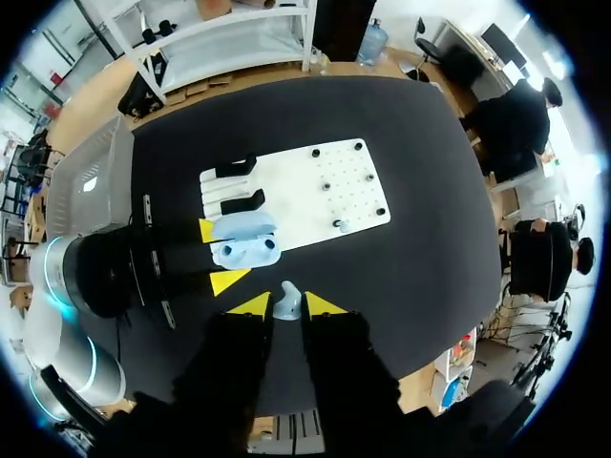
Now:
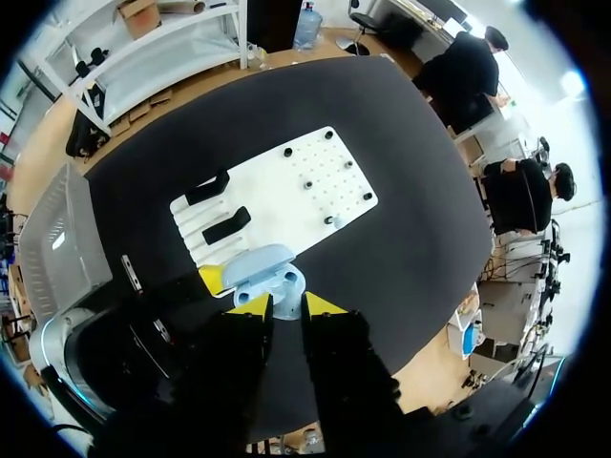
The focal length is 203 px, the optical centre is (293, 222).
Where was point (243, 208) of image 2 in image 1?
[261, 190]
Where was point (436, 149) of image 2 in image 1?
[465, 185]
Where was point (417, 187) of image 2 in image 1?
[435, 217]
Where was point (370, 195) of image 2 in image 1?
[384, 211]
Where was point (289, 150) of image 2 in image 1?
[317, 151]
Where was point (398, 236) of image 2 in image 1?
[403, 258]
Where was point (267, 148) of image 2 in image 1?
[298, 145]
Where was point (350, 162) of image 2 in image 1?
[372, 176]
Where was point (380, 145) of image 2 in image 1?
[407, 167]
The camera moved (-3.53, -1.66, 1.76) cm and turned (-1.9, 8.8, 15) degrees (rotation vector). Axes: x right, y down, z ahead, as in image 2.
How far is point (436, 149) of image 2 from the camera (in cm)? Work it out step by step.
Same point in image 1: (465, 185)
Lens distortion: too large to triangulate
Depth ≈ 37.9 cm
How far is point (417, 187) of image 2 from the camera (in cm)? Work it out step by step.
Same point in image 1: (435, 217)
Lens distortion: too large to triangulate
Depth ≈ 34.7 cm
